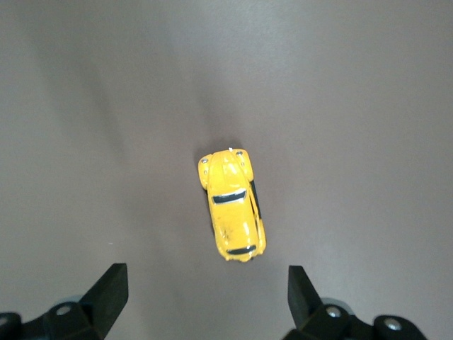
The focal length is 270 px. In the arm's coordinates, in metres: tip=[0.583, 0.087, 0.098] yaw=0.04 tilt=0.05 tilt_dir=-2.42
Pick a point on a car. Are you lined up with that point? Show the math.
Car: pixel (231, 207)
Where the gripper would land: (217, 230)
Offset right in the image ≈ 0.012 m
Offset up in the image ≈ 0.020 m
Image right, in the arm's axes = (cos(yaw), sin(yaw)) = (cos(0.04), sin(0.04)) = (0.999, 0.040)
Image up, in the arm's axes = (-sin(yaw), cos(yaw)) = (-0.040, 0.999)
Move = offset right × image right + offset up × image up = 0.012 × (0.999, 0.040) + 0.020 × (-0.040, 0.999) = (0.011, 0.020) m
Goal = tip + move = (0.583, 0.087) + (0.011, 0.020) = (0.594, 0.107) m
Length of the move = √(0.011² + 0.020²) = 0.023 m
Lined up (within 0.02 m)? 0.023 ≥ 0.02, so no
